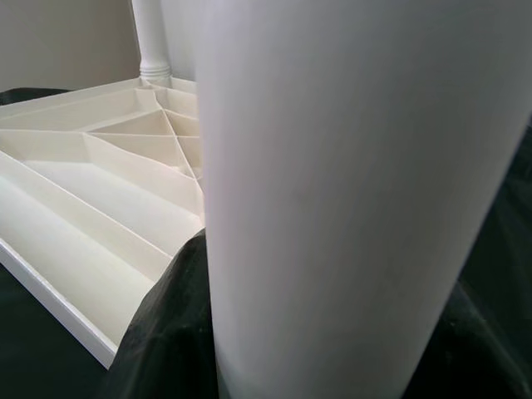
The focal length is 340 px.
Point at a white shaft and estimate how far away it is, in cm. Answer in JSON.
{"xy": [155, 49], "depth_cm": 51.6}
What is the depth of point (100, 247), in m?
0.205
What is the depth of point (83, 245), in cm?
20.6
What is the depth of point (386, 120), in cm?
4.4
